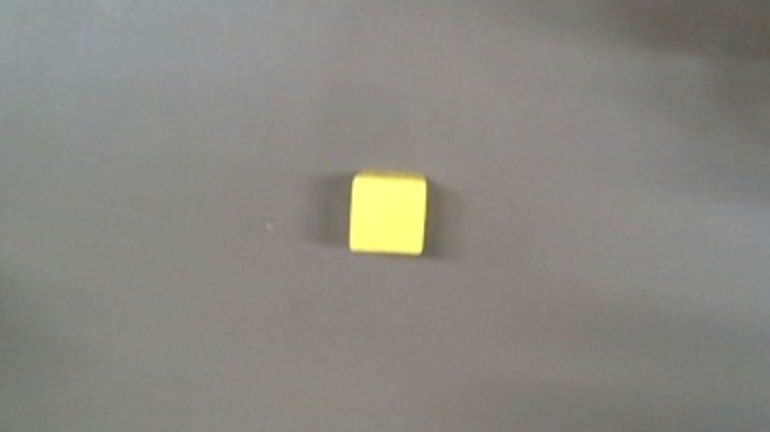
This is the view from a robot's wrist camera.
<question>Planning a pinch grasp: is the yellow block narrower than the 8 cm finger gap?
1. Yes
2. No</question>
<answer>1</answer>
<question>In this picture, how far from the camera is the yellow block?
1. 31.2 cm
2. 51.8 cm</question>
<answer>2</answer>
